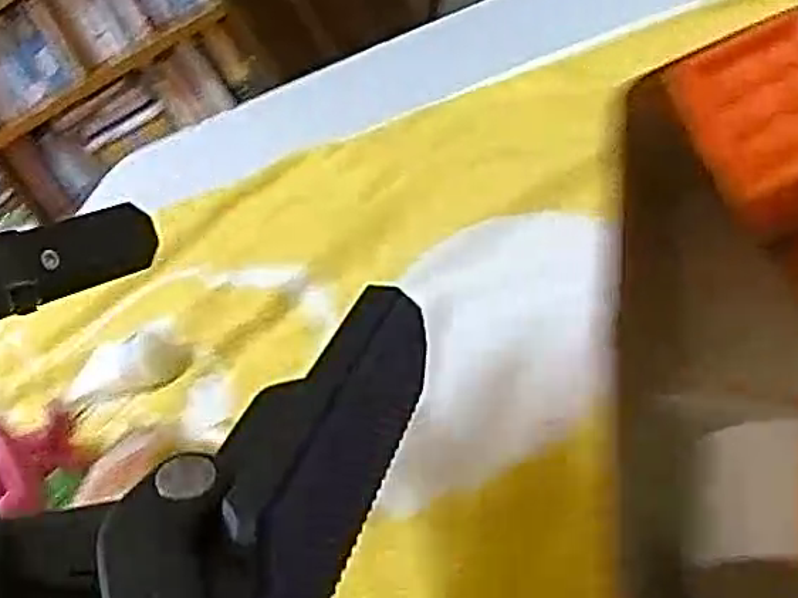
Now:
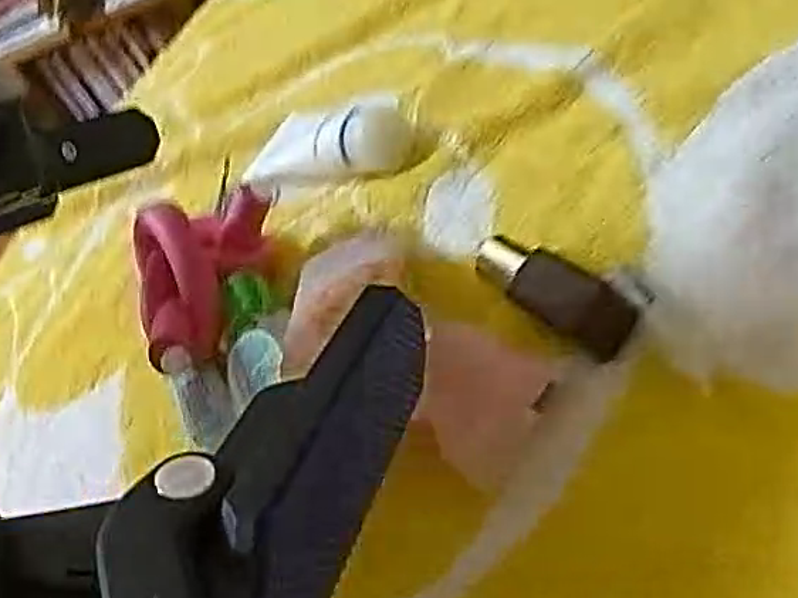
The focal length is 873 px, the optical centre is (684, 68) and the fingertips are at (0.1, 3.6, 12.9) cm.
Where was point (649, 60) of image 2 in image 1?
[346, 268]
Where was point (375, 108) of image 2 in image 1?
[155, 332]
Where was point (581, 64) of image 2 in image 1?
[296, 280]
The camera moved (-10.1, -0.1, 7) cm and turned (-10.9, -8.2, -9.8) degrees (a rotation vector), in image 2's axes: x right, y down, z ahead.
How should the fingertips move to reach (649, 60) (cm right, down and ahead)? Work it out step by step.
In image 1: (346, 268)
Lens distortion: too large to triangulate
Depth by eye ≈ 35.8 cm
Right of the camera = (x - centre x) * depth / focal length = (649 - 684) * 35.8 / 873 = -1.4 cm
Down from the camera = (y - centre y) * depth / focal length = (60 - 68) * 35.8 / 873 = -0.3 cm
From the fingertips = (right, down, depth) - fingertips = (-1.4, -0.3, 35.8) - (0.1, 3.6, 12.9) = (-1.5, -3.9, 22.9) cm
Would closing now pinch that exact spot? no
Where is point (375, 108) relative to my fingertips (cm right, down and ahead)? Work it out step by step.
In image 1: (155, 332)
Lens distortion: too large to triangulate
Depth by eye ≈ 34.7 cm
Right of the camera ≈ -12.9 cm
Down from the camera ≈ 1.7 cm
From the fingertips = (right, down, depth) - fingertips = (-12.9, 1.7, 34.7) - (0.1, 3.6, 12.9) = (-13.0, -1.9, 21.8) cm
Would closing now pinch that exact spot? no
